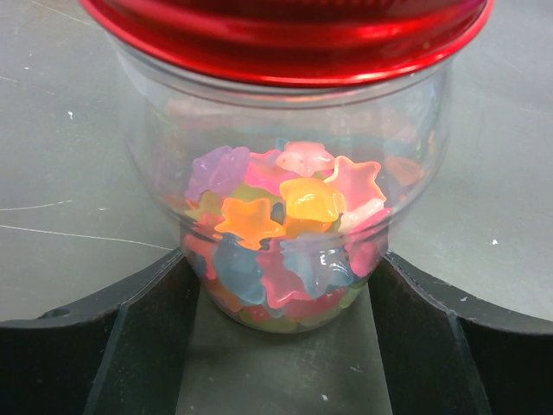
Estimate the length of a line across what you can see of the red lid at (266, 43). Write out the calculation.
True size ≈ 24.0 cm
Edge pixels: (129, 43), (466, 43)
Size in the image = 466 − 129 = 337 px
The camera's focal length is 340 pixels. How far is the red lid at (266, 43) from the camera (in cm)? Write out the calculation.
Distance = focal length × true size / size in the image = 340 × 24.0 / 337 = 24.2 cm
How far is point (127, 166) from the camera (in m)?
0.176
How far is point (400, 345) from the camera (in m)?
0.104
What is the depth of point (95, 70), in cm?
21.2
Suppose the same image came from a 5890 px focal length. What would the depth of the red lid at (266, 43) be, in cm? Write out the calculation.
Distance = focal length × true size / size in the image = 5890 × 24.0 / 337 = 419.5 cm
